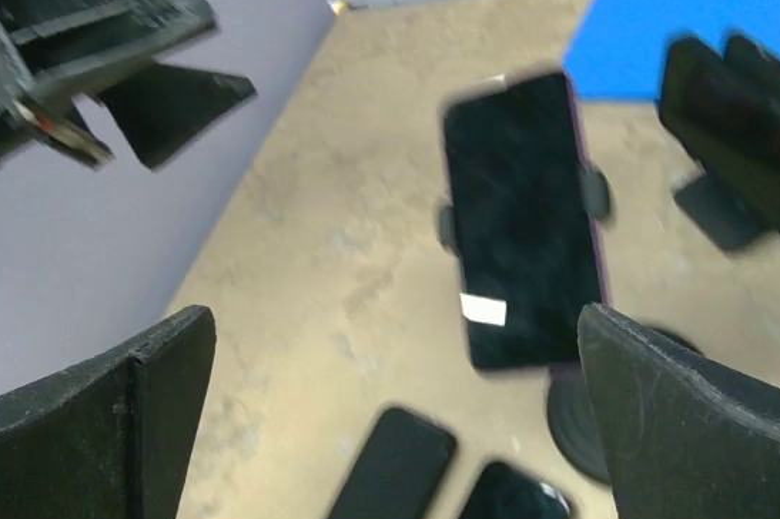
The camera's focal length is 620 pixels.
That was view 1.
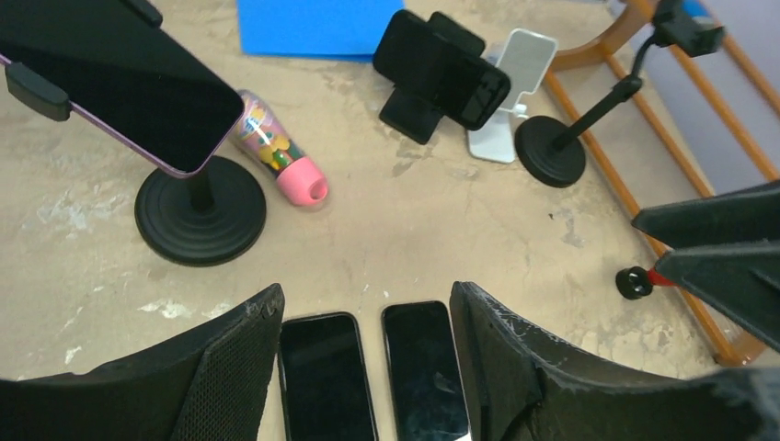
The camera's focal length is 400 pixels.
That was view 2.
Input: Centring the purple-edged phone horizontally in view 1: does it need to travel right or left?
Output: Left.
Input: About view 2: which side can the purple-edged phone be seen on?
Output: Left.
